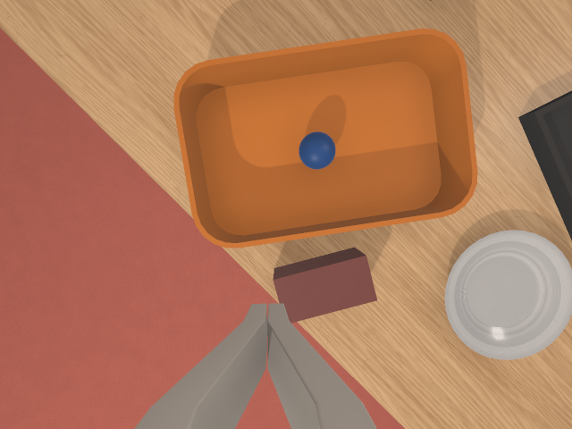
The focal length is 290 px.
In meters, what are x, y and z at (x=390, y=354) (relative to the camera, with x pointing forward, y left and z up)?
(0.383, -0.136, -0.183)

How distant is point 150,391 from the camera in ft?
3.409

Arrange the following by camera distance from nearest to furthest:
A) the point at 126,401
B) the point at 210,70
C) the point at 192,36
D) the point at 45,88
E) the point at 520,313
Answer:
the point at 210,70, the point at 192,36, the point at 520,313, the point at 45,88, the point at 126,401

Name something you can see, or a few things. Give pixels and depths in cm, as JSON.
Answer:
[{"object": "bin", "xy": [345, 96], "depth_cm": 35.8}, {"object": "plate", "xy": [509, 295], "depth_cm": 37.6}, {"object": "ball", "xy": [316, 150], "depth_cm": 31.9}, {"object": "block", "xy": [324, 284], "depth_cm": 32.2}]

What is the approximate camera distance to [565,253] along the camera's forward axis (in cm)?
37.8

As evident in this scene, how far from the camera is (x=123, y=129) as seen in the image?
1.178ft

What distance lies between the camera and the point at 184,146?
0.300 metres

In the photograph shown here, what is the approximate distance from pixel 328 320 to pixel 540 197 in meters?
0.313

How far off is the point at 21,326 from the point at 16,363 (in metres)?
0.134

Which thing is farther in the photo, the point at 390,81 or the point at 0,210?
the point at 0,210

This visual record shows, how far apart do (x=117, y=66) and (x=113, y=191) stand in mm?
752

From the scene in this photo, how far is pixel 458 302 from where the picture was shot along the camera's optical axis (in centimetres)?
36.8

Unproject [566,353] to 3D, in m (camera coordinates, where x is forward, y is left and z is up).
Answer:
(0.386, -0.370, -0.184)

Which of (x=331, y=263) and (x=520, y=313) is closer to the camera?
(x=331, y=263)

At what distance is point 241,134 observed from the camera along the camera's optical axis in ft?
1.177

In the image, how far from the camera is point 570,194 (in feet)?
1.146

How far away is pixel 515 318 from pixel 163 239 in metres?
0.957

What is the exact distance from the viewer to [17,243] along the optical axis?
0.999m
